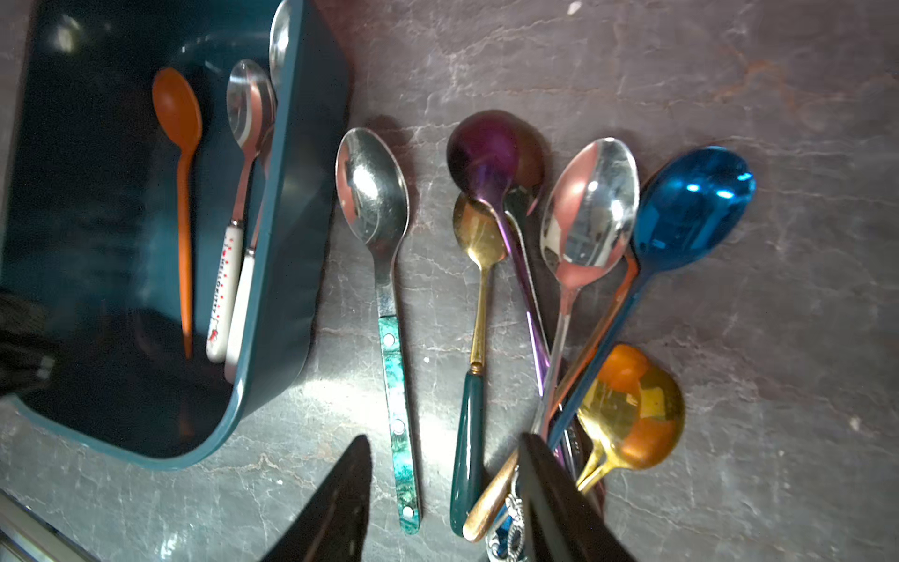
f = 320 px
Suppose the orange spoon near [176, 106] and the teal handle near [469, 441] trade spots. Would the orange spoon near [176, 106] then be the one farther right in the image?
yes

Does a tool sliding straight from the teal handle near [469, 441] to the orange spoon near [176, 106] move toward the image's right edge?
no

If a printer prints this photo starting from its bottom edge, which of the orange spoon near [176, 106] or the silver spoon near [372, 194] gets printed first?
the silver spoon

